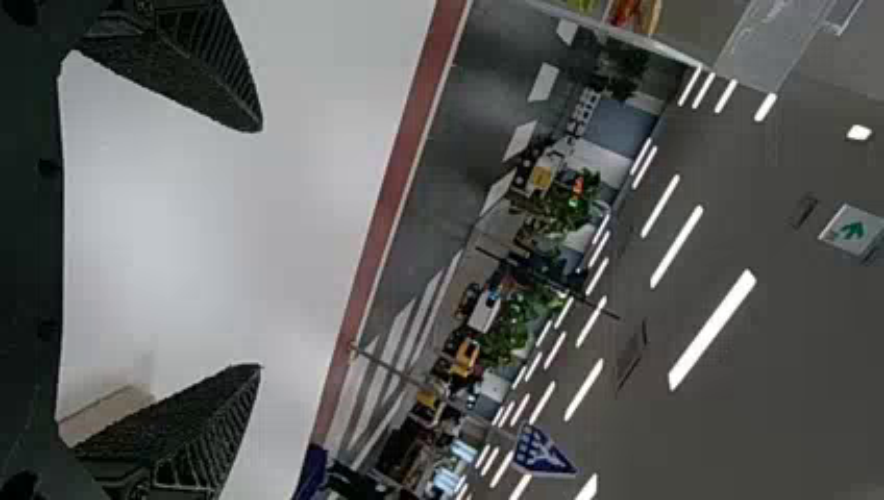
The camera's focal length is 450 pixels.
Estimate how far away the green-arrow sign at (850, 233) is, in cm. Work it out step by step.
True size ≈ 23.7 cm
Edge pixels: (843, 250), (860, 210)
Size in pixels = √((860 - 843)² + (250 - 210)²) = 43 px
Depth = focal length × true size / size in pixels = 450 × 23.7 / 43 = 248.0 cm
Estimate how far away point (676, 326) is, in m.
4.506
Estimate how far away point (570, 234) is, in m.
8.318
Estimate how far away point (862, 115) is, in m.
3.284
